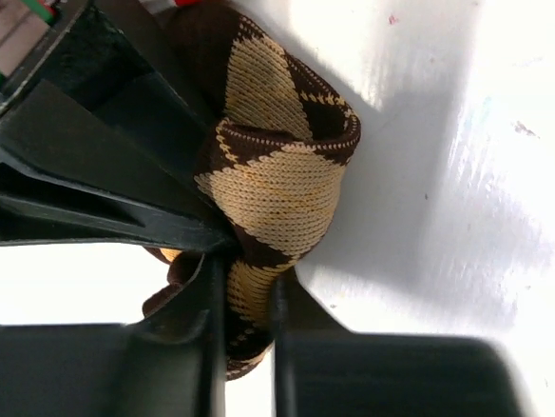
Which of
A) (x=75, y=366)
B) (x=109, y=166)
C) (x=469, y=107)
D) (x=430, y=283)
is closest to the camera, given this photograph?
(x=75, y=366)

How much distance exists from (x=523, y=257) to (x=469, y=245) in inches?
0.60

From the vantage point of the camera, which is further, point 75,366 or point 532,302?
point 532,302

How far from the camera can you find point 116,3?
0.10 m

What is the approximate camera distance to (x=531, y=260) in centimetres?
11.5

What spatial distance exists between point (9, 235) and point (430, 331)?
0.15 m

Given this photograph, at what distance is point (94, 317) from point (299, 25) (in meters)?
0.22

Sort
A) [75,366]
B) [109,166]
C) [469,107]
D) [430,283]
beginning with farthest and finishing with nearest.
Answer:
[430,283]
[469,107]
[109,166]
[75,366]

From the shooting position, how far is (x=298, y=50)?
0.402 ft

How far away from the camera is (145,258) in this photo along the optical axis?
19.5cm

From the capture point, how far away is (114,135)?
9.1cm

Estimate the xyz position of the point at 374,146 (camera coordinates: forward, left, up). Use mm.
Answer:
(123, -32, 20)

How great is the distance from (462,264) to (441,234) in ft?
0.04

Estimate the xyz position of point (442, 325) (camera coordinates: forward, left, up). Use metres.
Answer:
(0.135, -0.060, -0.042)

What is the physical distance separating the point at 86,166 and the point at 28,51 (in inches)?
1.01

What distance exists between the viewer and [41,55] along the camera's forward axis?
79 mm

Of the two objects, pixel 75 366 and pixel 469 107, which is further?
pixel 469 107

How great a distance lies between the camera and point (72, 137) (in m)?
0.08

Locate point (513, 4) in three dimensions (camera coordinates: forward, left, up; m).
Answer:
(0.095, -0.060, 0.052)

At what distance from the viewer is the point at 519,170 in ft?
0.35

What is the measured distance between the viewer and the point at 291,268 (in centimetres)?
12.0

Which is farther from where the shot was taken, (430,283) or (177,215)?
(430,283)

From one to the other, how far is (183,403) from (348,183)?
3.89 inches
